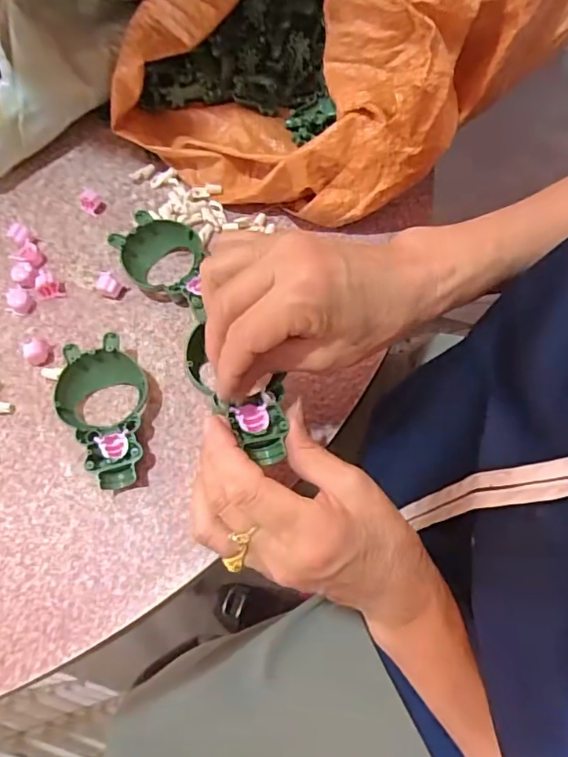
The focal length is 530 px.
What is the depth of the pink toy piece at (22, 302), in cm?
40.2
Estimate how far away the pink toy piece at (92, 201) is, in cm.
43.9
